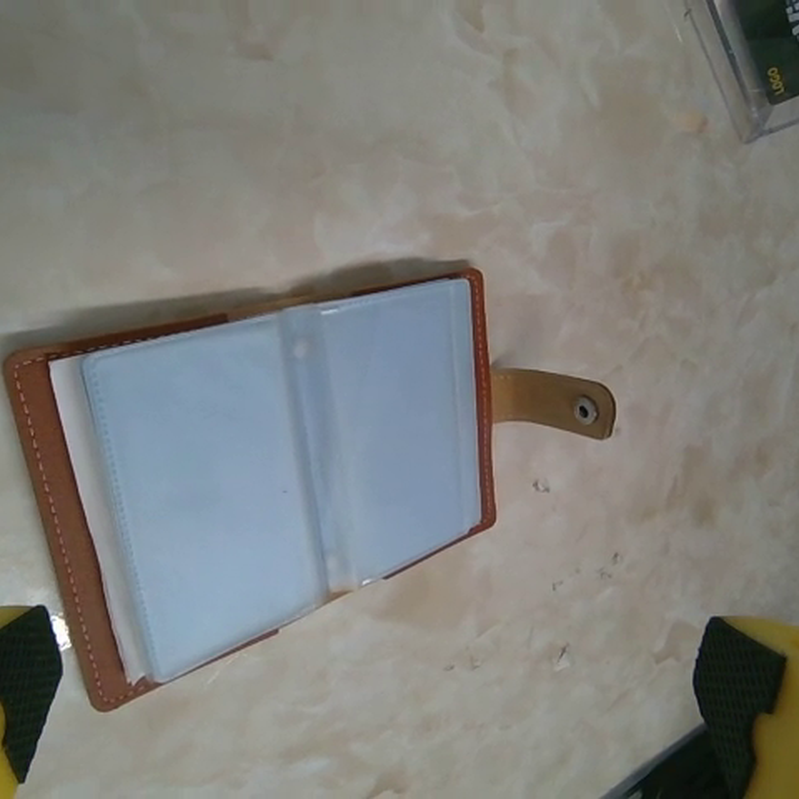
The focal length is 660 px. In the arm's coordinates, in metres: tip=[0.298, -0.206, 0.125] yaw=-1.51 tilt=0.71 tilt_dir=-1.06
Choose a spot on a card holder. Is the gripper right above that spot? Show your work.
Card holder: pixel (275, 500)
Where the gripper would land: (143, 484)
Gap right in the image ≈ 0.039 m
Gap up in the image ≈ -0.011 m
Image right, in the arm's axes = (cos(yaw), sin(yaw)) = (cos(-1.51), sin(-1.51)) = (0.061, -0.998)
Image up, in the arm's axes = (-sin(yaw), cos(yaw)) = (0.998, 0.061)
Move = gap right · image right + gap up · image up = 0.039 · (0.061, -0.998) + (-0.011) · (0.998, 0.061) = (-0.009, -0.040) m
New position = tip + move = (0.298, -0.206) + (-0.009, -0.040) = (0.289, -0.246) m
Distance to move = √((-0.009)² + (-0.040)²) = 0.041 m
Lined up (within 0.02 m)? 0.041 ≥ 0.02, so no
